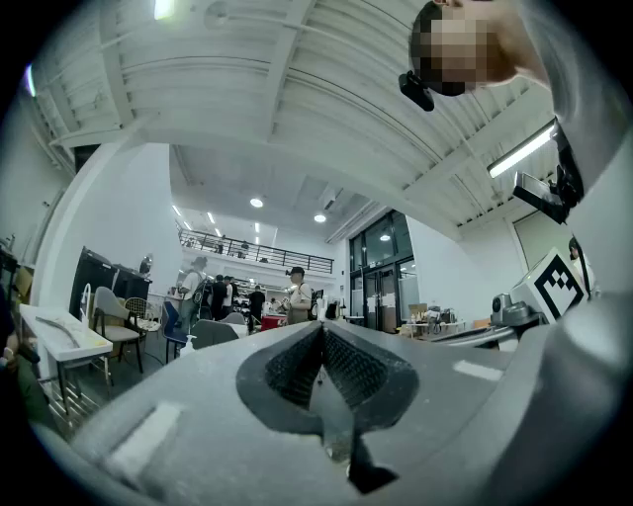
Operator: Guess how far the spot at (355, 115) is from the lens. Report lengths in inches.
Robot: The camera is 41.3 in from the spot at (355, 115).
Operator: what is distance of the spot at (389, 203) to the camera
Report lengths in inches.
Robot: Around 69.6 in.
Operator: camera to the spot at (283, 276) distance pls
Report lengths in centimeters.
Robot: Around 641.5 cm.
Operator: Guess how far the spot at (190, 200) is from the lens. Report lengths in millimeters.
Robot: It's roughly 5531 mm from the lens.
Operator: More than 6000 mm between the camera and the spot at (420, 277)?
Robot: nope
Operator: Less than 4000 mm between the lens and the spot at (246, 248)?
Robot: nope
